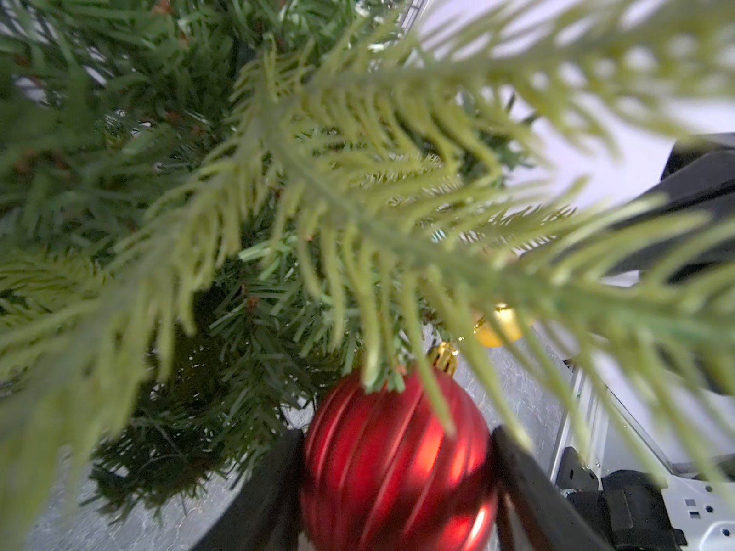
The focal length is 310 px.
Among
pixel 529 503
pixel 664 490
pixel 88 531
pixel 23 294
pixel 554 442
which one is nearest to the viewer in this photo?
pixel 529 503

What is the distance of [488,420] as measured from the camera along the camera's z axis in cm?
44.5

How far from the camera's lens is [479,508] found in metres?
0.066

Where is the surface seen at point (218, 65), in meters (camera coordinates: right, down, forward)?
(-0.041, -0.055, 0.089)

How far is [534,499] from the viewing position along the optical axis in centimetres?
6.4

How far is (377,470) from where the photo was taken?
64mm

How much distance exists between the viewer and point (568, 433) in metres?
0.514

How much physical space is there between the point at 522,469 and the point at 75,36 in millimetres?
140

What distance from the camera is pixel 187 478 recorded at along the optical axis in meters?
0.133

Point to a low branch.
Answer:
(375, 224)

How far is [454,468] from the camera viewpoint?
0.066 meters

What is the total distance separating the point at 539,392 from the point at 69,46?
643mm

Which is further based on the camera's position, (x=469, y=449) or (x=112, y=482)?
(x=112, y=482)

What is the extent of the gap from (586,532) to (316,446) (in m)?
0.056

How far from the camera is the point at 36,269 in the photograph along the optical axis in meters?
0.108

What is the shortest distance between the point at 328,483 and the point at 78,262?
115 millimetres

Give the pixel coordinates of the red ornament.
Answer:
(393,467)

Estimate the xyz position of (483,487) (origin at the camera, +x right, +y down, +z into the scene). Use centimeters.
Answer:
(2.7, 4.5, 6.9)

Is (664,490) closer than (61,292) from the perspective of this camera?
No
